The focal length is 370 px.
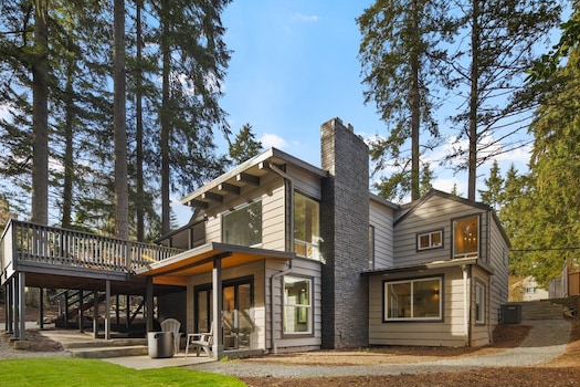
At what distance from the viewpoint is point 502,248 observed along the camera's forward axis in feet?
51.5

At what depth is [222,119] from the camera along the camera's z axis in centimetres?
2034

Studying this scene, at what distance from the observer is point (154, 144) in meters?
20.4

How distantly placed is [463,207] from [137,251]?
36.8ft

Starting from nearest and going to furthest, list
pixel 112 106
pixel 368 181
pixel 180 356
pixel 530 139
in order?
pixel 180 356 → pixel 368 181 → pixel 530 139 → pixel 112 106

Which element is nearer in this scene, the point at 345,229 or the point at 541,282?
the point at 345,229

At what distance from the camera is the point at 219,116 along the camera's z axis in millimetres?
20143

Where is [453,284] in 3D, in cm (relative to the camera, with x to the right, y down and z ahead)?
(444, 247, 994)

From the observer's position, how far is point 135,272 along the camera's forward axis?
11.1 meters

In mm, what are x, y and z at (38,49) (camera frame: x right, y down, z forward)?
(-8931, -5122, 13501)

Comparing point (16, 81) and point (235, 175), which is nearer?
point (235, 175)

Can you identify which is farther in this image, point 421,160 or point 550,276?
point 550,276

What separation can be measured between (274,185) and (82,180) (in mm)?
13566

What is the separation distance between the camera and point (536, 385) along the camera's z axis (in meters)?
4.63

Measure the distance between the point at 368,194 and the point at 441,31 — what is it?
889 centimetres

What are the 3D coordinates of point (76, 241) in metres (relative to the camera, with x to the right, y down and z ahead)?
(-5.96, 1.35, 10.62)

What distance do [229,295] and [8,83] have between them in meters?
13.6

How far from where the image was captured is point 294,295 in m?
10.2

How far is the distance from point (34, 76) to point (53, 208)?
7.19 m

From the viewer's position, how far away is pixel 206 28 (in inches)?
652

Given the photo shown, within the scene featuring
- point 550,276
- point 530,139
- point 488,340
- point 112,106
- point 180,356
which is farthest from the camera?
point 550,276

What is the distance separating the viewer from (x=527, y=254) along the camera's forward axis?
25.4 m

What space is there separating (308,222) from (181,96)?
12859 mm
